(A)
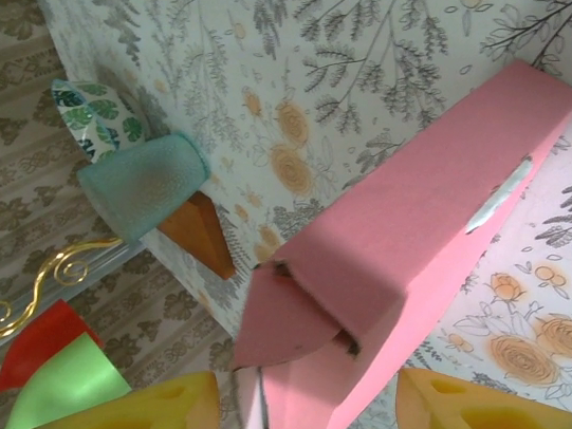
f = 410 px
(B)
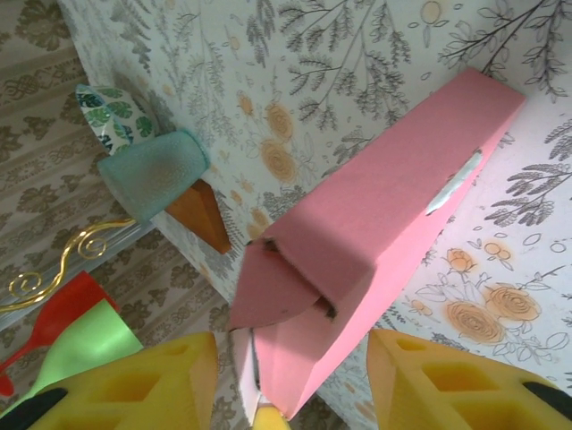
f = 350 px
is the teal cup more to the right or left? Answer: left
